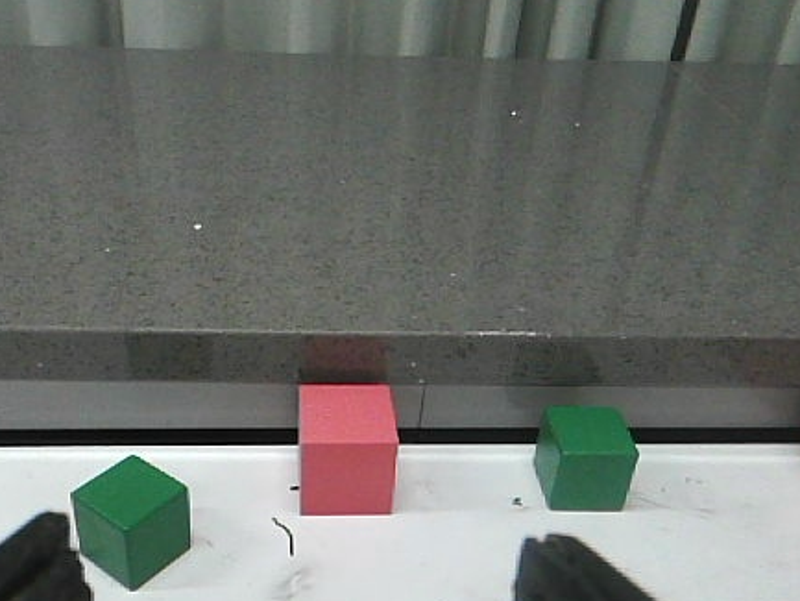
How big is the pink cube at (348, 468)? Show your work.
True size ≈ 8.1 cm
Opposite edges: (348, 385), (348, 513)
Size in pixels = 513 - 385 = 128 px
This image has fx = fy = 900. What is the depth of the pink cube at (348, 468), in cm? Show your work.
Distance from the camera = focal length × true size / size in pixels = 900 × 8.1 / 128 = 57.0 cm
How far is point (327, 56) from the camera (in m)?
1.072
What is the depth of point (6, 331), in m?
0.573
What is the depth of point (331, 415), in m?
0.563
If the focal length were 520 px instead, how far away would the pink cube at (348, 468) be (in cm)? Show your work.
Distance from the camera = focal length × true size / size in pixels = 520 × 8.1 / 128 = 32.9 cm
